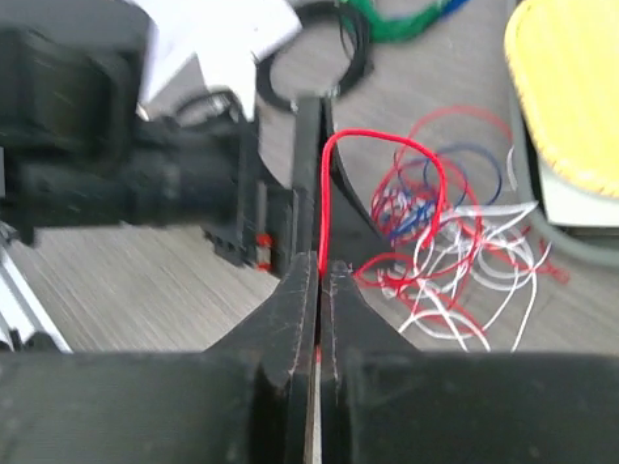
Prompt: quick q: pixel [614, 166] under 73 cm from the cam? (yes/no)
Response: yes

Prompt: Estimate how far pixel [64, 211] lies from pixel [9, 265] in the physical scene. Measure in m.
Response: 0.410 m

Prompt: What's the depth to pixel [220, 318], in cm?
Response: 46.8 cm

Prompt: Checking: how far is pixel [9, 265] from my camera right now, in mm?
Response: 591 mm

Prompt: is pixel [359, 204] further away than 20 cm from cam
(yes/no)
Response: yes

